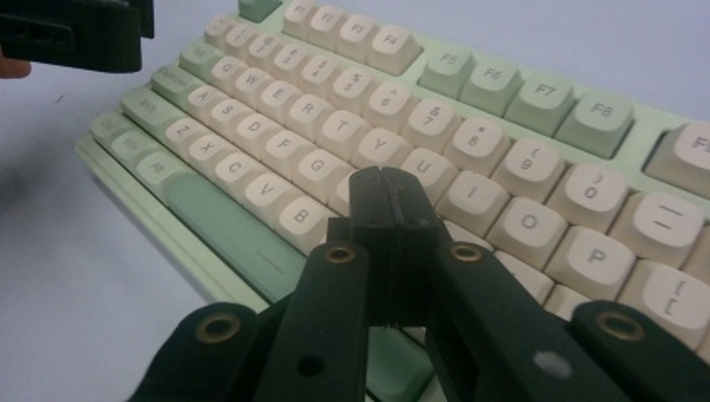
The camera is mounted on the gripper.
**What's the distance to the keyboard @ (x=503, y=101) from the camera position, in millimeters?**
Maybe 131 millimeters.

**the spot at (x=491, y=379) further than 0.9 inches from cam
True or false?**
True.

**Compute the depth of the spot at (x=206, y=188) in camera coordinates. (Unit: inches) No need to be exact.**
It's roughly 6 inches from the lens.

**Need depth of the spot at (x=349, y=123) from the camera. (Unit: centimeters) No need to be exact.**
I'd estimate 14 centimeters.

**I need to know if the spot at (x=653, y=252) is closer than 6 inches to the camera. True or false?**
True.

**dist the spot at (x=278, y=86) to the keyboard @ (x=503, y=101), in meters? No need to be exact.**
Around 0.09 meters, point to point.

